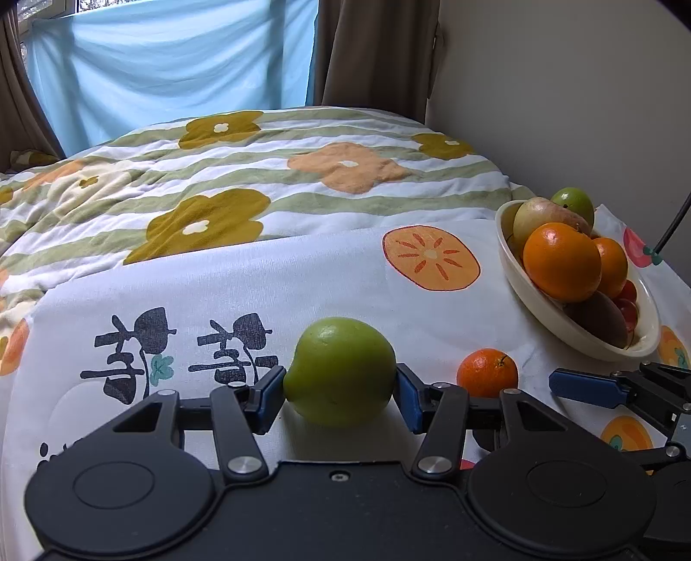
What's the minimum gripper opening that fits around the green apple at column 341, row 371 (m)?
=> 0.044 m
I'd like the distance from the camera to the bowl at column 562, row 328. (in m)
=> 0.185 m
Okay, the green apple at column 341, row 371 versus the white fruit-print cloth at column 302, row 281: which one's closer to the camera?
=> the green apple
